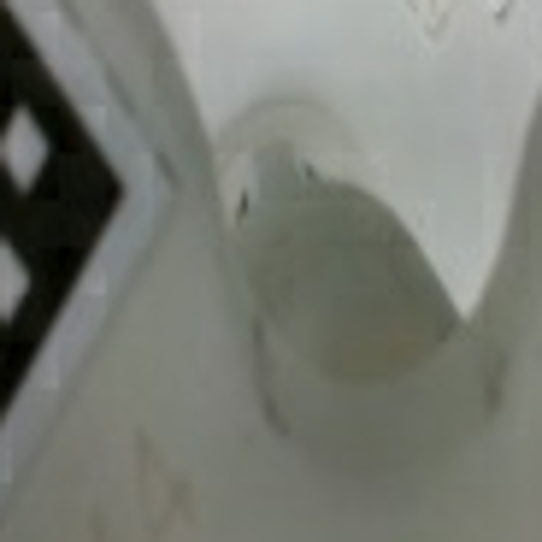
The camera is separated from the surface at x=20, y=238 by 6 centimeters.
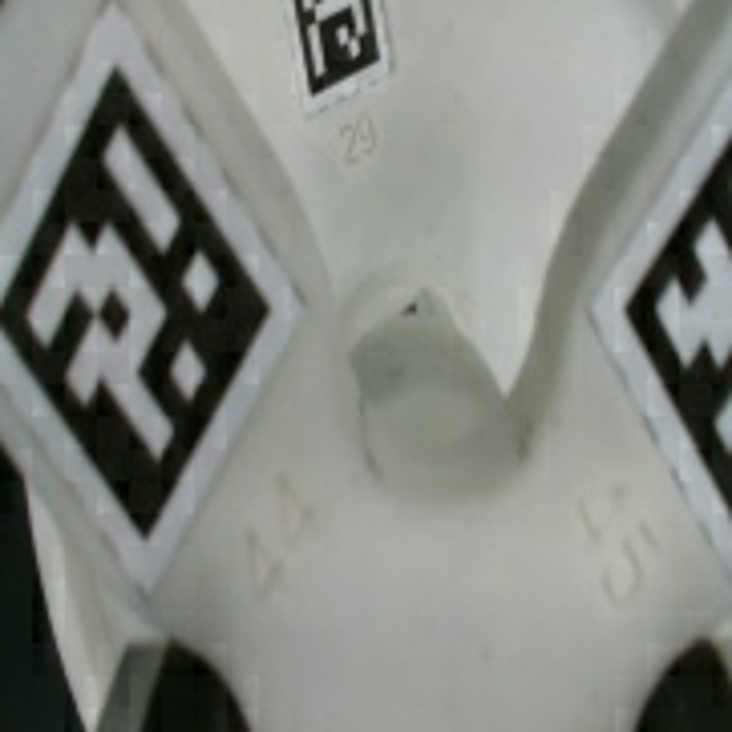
The camera is separated from the surface at x=645, y=18 by 17 centimeters.
